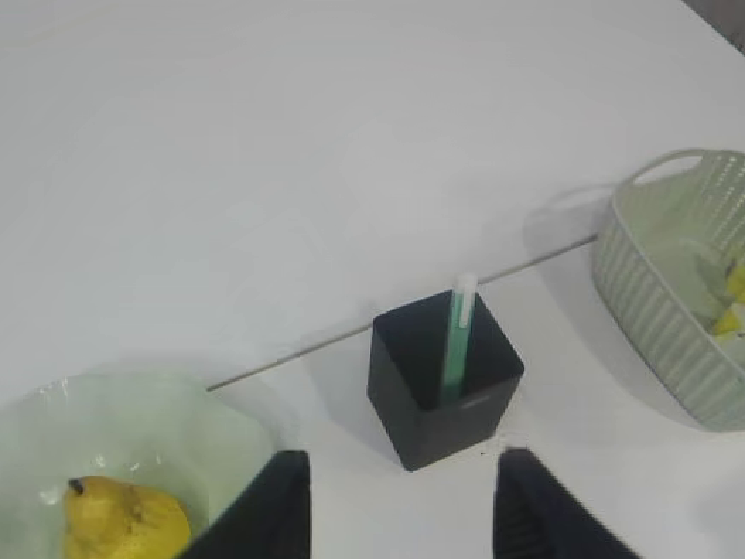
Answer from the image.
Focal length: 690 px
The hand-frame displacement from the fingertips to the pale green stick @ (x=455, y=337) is 3.7 cm right, 9.8 cm down and 30.4 cm forward.
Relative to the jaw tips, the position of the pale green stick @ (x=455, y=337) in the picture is higher.
